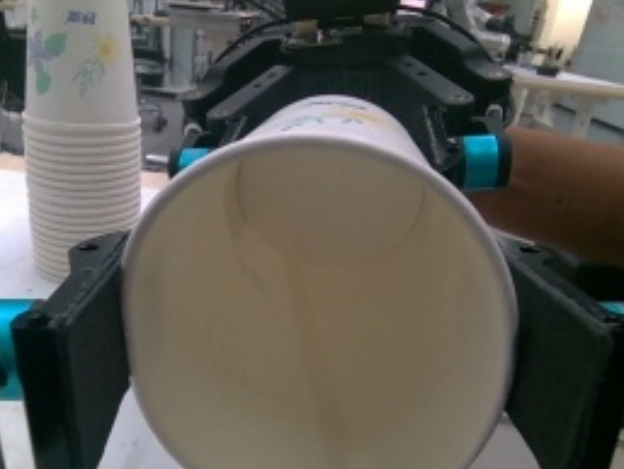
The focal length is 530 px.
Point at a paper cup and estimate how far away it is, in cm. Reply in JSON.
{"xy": [321, 297], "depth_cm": 13.7}
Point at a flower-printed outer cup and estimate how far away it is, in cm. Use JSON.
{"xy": [81, 88], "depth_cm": 29.3}
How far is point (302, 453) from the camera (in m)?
0.10
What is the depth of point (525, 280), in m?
0.09
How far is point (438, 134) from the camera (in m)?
0.15
